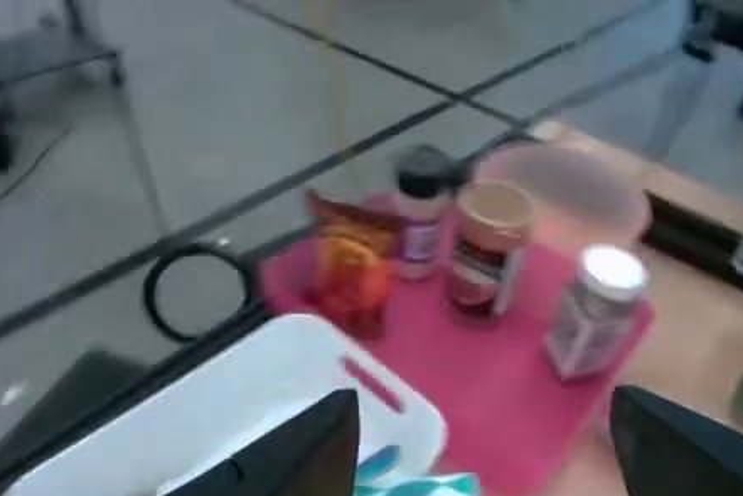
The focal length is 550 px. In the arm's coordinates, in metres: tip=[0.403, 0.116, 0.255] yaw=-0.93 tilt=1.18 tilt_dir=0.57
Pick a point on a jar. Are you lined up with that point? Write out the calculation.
Jar: at (491, 203)
Spot straight below the gripper: below the image
Error right in the image ≈ 0.055 m
Error up in the image ≈ 0.292 m
Image right, in the arm's axes = (cos(yaw), sin(yaw)) = (cos(-0.93), sin(-0.93)) = (0.598, -0.802)
Image up, in the arm's axes = (-sin(yaw), cos(yaw)) = (0.802, 0.598)
Move = error right × image right + error up × image up = 0.055 × (0.598, -0.802) + 0.292 × (0.802, 0.598) = (0.267, 0.131) m
Goal = tip + move = (0.403, 0.116) + (0.267, 0.131) = (0.670, 0.247) m
Distance to move = √(0.267² + 0.131²) = 0.297 m
Lined up (within 0.02 m)? 0.297 ≥ 0.02, so no
